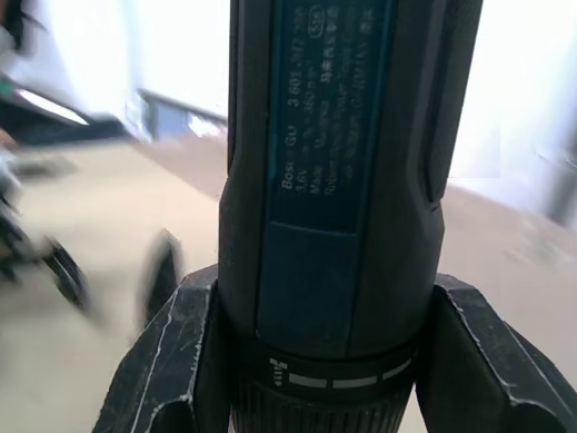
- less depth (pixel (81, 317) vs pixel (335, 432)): Pixel (335, 432).
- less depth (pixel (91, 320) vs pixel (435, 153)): Pixel (435, 153).
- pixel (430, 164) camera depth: 6.1 centimetres.
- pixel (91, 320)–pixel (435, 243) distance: 31.8 centimetres.
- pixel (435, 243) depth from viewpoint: 6.8 centimetres.
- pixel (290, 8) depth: 5.6 centimetres.
